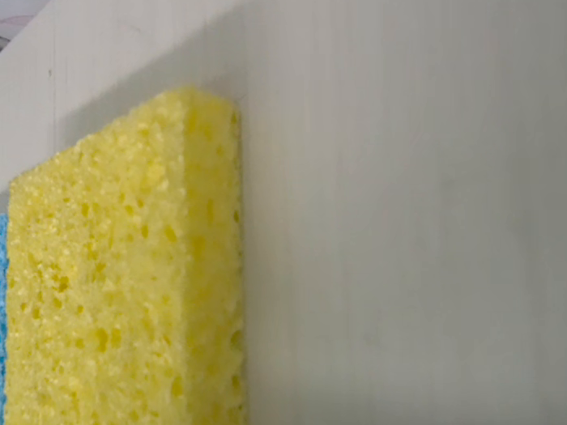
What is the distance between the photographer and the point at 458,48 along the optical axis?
0.087 meters

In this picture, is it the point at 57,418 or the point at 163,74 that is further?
the point at 163,74

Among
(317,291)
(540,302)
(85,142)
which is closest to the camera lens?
(540,302)

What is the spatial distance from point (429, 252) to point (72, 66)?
123mm

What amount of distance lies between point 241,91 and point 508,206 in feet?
0.182

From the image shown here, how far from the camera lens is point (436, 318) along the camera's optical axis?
0.082m

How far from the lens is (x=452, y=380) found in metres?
0.079

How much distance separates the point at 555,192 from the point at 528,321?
0.015 metres

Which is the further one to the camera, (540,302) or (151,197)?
(151,197)

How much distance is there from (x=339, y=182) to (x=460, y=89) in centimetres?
2.1

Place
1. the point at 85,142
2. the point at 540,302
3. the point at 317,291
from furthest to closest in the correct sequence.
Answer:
the point at 85,142 > the point at 317,291 > the point at 540,302

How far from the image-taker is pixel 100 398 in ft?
0.330

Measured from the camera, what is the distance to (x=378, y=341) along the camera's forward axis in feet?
0.284

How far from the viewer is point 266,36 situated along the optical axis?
11.1cm

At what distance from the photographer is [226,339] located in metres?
0.096

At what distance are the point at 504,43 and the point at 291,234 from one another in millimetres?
40

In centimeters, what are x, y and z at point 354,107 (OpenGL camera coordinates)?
(1.0, 1.6, -9.6)

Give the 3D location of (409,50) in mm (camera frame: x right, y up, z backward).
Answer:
(18, 22, -92)

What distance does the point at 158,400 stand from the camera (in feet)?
0.298

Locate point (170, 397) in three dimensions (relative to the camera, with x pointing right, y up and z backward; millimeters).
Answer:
(-20, -30, -89)

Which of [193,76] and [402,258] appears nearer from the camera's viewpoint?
[402,258]

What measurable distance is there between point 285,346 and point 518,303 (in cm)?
3.7

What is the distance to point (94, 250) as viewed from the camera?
109 millimetres
